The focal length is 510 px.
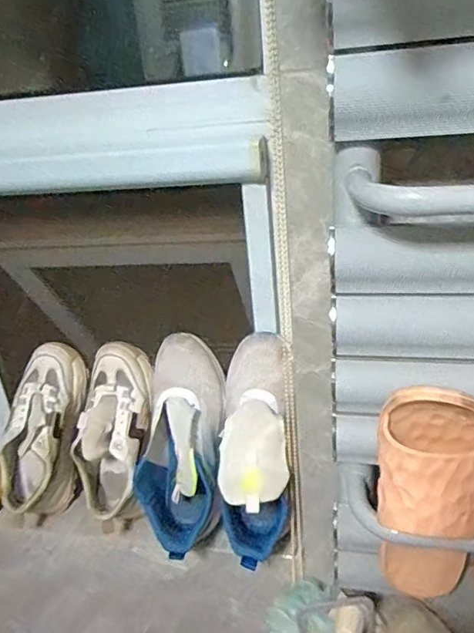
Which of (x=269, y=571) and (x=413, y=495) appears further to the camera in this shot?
(x=269, y=571)

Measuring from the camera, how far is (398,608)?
668mm

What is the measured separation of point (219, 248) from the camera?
864 mm

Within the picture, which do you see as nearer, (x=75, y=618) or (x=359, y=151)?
(x=359, y=151)

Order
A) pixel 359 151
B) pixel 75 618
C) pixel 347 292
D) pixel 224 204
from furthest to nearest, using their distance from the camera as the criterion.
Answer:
1. pixel 75 618
2. pixel 224 204
3. pixel 347 292
4. pixel 359 151

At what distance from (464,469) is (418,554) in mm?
154

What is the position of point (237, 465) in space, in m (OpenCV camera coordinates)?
(0.000, 0.184, 0.644)

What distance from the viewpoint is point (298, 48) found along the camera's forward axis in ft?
1.458

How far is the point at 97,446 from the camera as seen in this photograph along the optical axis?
2.377ft

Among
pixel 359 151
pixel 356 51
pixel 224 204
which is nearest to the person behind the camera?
pixel 356 51

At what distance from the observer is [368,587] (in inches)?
24.70

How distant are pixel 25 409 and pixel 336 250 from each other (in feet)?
1.806

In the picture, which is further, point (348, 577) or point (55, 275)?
point (55, 275)

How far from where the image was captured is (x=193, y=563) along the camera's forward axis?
2.550 feet

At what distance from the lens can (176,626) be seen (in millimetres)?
852

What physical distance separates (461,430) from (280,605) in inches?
15.57

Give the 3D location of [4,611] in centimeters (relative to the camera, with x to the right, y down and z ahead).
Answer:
(-40.1, 50.7, 89.9)

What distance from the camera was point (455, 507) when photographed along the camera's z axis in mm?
442

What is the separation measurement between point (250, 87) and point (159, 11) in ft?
5.416

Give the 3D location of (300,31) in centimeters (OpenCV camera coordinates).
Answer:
(5.5, -24.8, 43.8)

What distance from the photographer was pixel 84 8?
66.02 inches

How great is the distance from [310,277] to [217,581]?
0.511 meters

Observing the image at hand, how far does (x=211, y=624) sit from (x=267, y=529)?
268 millimetres
